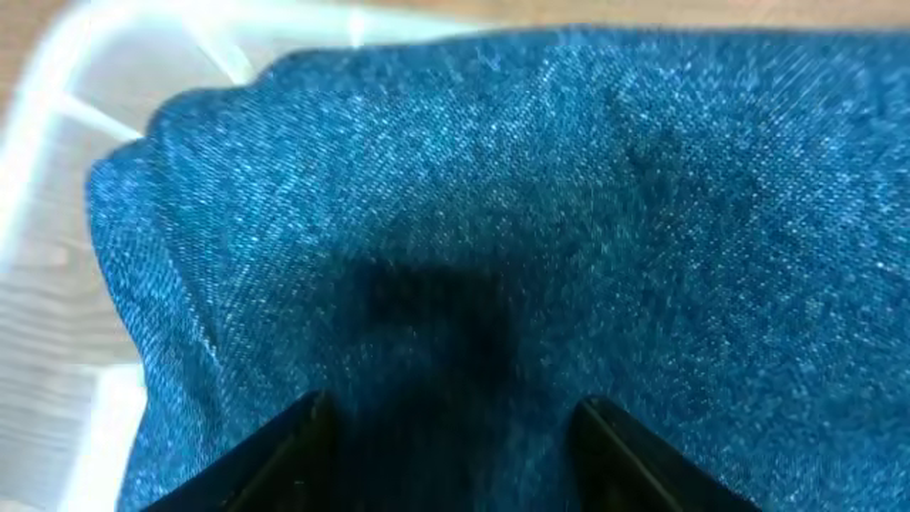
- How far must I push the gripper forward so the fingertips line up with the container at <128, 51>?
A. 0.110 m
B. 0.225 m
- B.
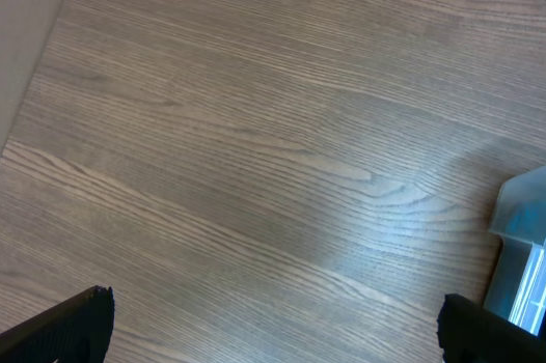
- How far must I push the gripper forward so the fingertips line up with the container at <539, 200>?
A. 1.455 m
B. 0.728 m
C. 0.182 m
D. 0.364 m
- C.
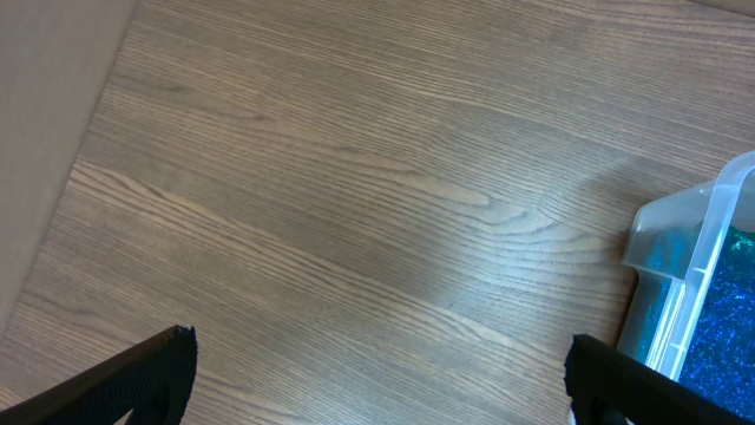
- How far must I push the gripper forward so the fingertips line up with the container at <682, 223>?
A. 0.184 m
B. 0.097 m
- A.
